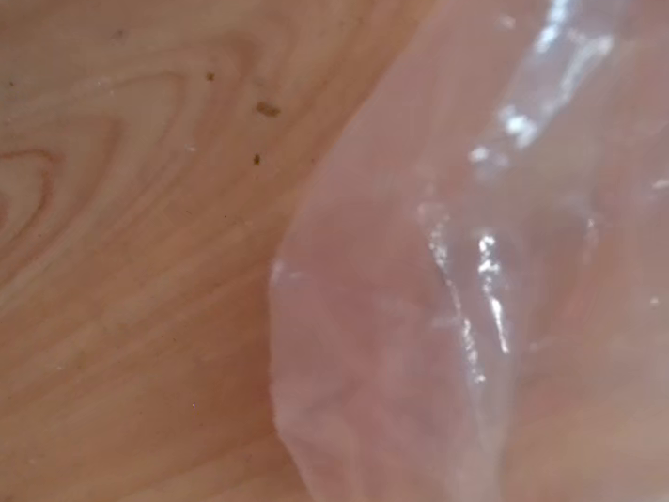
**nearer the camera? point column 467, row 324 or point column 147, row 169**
point column 467, row 324

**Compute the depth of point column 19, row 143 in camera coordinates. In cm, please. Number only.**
17.4

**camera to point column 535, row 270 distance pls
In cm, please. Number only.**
12.4

